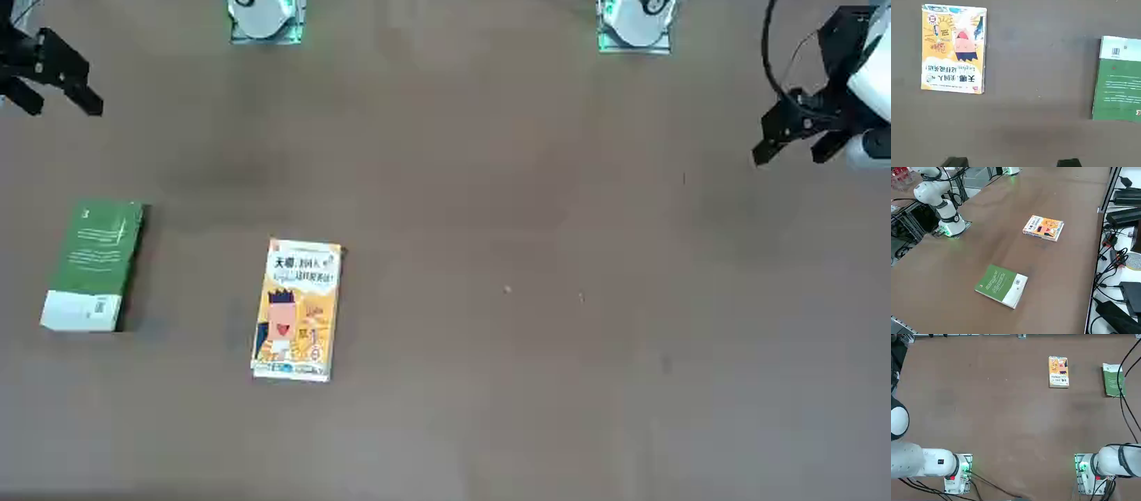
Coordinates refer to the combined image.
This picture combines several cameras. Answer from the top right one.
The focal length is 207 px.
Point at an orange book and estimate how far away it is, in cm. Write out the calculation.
Position in the image: (952, 48)
Opposite edges: (951, 91), (954, 6)
Span in the image = sqrt((954 - 951)^2 + (91 - 6)^2) = 85 px
Real span ≈ 23.6 cm
Depth = focal length * real span / span in the image = 207 * 23.6 / 85 = 57.5 cm
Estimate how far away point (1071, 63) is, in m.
0.610
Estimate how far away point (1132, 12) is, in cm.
58.6
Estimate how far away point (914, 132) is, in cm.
64.5
